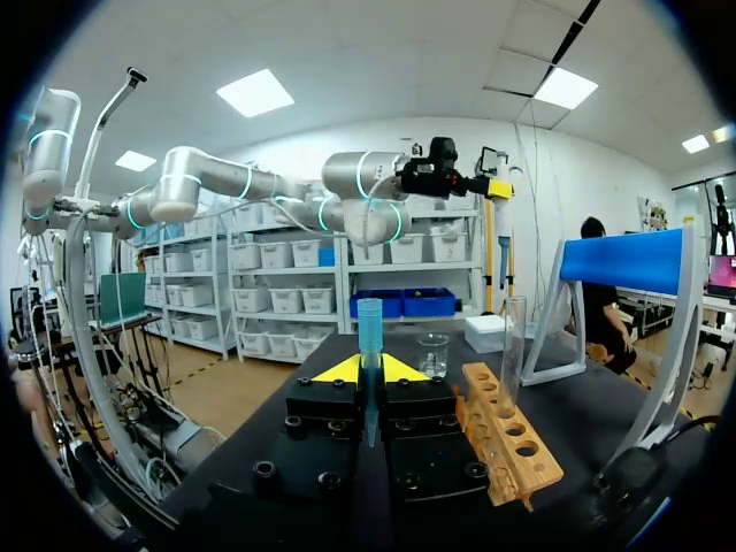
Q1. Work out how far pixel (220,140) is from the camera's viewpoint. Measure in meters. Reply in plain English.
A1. Its depth is about 2.37 metres.

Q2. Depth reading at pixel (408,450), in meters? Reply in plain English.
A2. I'd say 0.06 metres.

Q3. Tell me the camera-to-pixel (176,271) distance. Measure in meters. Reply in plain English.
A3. Roughly 2.24 metres.

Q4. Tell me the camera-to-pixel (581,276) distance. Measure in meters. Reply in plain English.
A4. Close to 0.27 metres.

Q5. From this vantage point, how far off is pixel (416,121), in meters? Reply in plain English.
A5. Its depth is about 2.35 metres.

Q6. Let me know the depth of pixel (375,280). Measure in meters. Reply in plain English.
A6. 2.49 metres or so.

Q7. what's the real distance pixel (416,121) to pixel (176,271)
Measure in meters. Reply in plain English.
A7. The distance is about 3.35 metres.

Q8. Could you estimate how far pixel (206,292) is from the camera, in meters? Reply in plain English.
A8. Roughly 2.46 metres.

